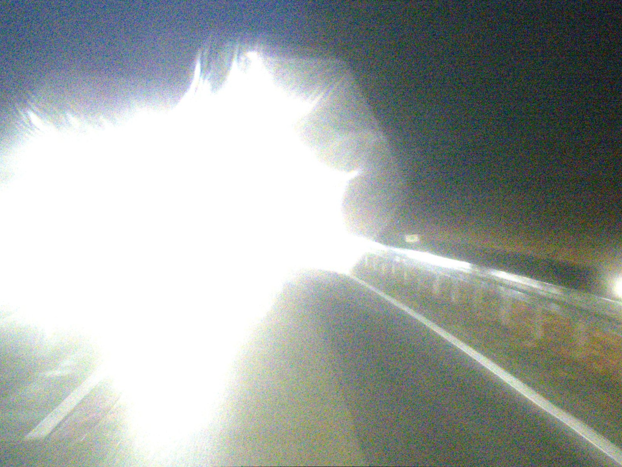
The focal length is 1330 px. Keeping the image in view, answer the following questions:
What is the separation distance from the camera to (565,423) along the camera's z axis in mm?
9888

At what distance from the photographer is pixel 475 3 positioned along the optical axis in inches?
1421

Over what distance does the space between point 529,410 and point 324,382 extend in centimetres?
214

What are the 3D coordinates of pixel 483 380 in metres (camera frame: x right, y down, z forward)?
(1.52, 1.29, 11.77)

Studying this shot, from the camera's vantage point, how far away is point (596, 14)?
93.7 ft

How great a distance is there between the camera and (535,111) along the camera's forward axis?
33075 mm

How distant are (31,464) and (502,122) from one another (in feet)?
112

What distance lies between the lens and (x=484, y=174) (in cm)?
4144

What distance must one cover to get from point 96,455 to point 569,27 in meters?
22.0

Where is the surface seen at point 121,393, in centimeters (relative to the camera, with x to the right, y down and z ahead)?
(-157, 131, 1104)

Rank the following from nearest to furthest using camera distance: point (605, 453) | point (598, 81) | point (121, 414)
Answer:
point (605, 453), point (121, 414), point (598, 81)

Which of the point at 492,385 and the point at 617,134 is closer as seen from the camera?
the point at 492,385

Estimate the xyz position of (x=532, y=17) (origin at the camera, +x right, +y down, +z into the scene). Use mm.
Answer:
(5172, -5020, 31141)

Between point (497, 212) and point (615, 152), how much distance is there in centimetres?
406

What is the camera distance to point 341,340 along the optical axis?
15.4 meters

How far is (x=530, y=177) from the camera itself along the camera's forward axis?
33009 millimetres

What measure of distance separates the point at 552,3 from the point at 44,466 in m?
24.9

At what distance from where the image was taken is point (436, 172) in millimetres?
48334

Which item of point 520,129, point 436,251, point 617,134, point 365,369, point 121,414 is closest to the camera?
point 121,414

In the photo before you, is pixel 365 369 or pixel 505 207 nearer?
pixel 365 369

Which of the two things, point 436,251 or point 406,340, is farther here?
point 436,251

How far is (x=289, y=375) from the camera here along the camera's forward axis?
40.0 feet

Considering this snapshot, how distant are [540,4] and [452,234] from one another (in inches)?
228
